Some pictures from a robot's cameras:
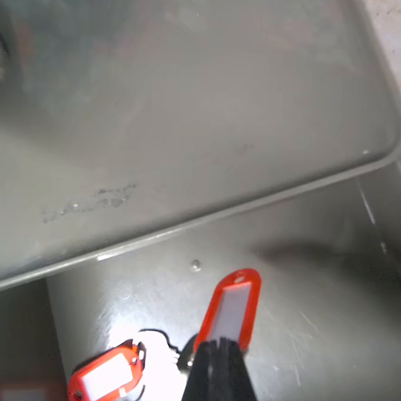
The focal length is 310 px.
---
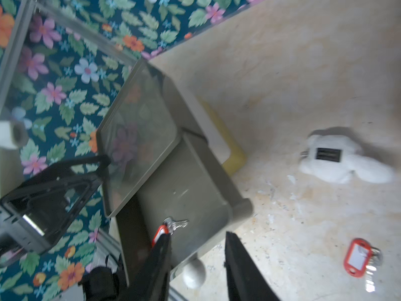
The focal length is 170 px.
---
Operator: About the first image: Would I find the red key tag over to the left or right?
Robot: Left.
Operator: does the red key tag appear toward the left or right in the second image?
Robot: Right.
